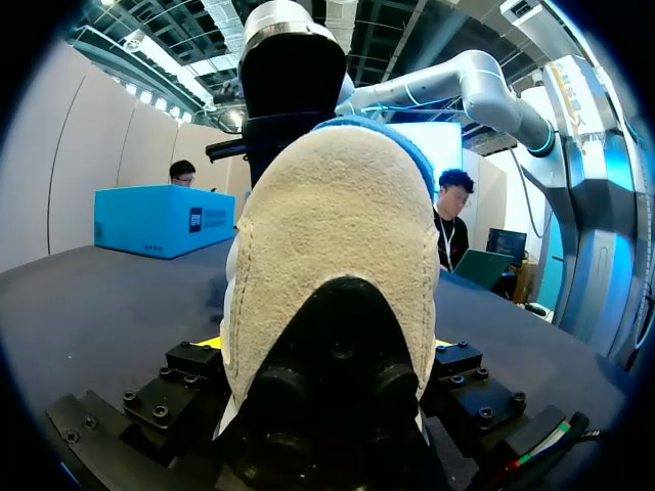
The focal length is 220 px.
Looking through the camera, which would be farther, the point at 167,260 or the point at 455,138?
the point at 455,138

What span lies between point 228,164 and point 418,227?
284.9cm

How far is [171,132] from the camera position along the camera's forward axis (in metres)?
1.655

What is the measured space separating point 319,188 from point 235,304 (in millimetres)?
45

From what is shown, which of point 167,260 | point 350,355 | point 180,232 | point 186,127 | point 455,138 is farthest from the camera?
point 186,127

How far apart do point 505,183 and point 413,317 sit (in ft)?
11.175

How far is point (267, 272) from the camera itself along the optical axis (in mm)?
63

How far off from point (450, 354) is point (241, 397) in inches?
3.15

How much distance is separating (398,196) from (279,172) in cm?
4.0

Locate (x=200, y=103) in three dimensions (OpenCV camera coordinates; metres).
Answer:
(-3.204, -3.735, 3.876)

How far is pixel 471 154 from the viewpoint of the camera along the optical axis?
1955 mm

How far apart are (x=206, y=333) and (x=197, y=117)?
6.199m

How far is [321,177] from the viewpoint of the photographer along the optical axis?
0.066 metres

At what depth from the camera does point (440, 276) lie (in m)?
0.448

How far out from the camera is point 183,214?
1.207 feet

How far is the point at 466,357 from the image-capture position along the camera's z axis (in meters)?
0.063

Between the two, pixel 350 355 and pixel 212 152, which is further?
pixel 212 152

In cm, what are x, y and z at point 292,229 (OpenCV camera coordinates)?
(-1.0, -0.6, 6.4)

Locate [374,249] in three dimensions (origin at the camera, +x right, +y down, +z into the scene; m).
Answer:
(0.014, 0.000, 0.063)

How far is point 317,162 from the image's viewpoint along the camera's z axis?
0.219ft

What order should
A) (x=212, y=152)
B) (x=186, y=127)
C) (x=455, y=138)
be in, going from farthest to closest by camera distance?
(x=186, y=127) → (x=455, y=138) → (x=212, y=152)

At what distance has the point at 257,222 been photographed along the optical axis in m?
0.067

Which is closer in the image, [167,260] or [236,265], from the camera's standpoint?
[236,265]
